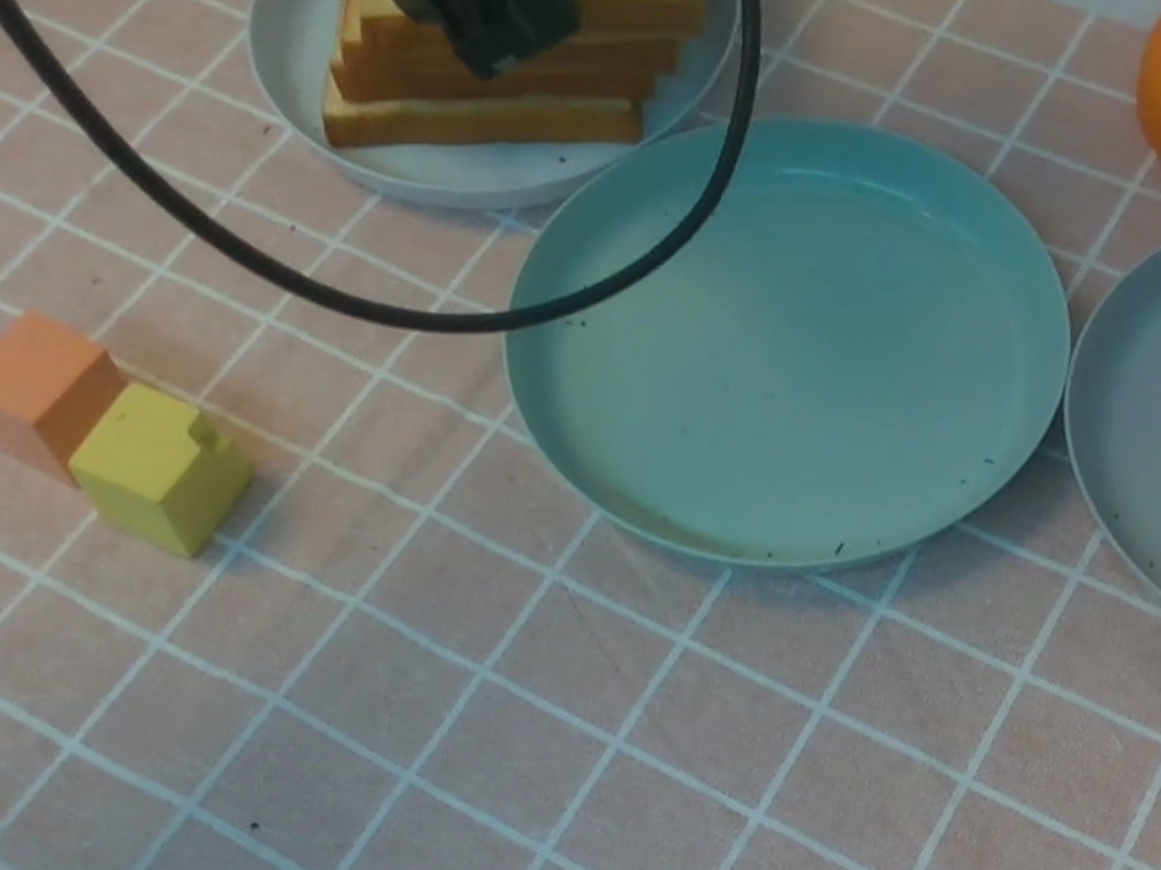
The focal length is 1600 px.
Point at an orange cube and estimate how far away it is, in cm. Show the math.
Pixel: (39, 387)
Opposite edges: (7, 453), (70, 328)
Span in the image = sqrt((70 - 7)^2 + (453 - 328)^2) = 140 px
Physical span: about 4.7 cm
Distance = focal length * physical span / span in the image = 1600 * 4.7 / 140 = 53.7 cm
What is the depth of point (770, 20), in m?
0.633
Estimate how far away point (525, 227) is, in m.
0.585
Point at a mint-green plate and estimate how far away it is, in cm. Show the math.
Pixel: (787, 404)
Opposite edges: (622, 525), (1003, 199)
Span in the image = sqrt((1003 - 622)^2 + (525 - 199)^2) = 501 px
Physical span: about 17.8 cm
Distance = focal length * physical span / span in the image = 1600 * 17.8 / 501 = 56.8 cm
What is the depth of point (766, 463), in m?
0.526
